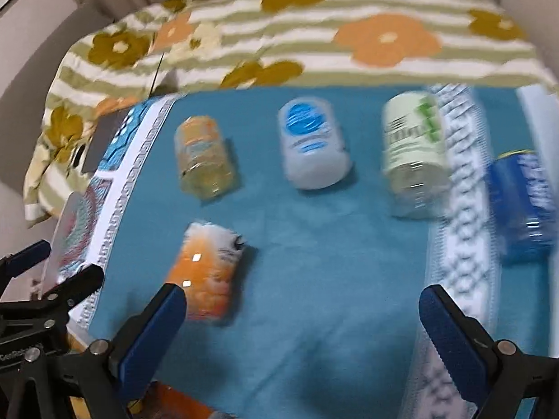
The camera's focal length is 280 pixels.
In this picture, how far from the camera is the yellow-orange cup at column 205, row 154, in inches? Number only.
10.6
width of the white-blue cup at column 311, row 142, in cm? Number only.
5.8
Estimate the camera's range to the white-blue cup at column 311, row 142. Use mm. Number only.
235
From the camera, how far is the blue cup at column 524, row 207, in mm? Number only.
171
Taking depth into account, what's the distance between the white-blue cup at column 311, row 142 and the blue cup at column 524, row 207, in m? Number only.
0.191
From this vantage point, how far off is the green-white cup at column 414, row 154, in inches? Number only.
8.2
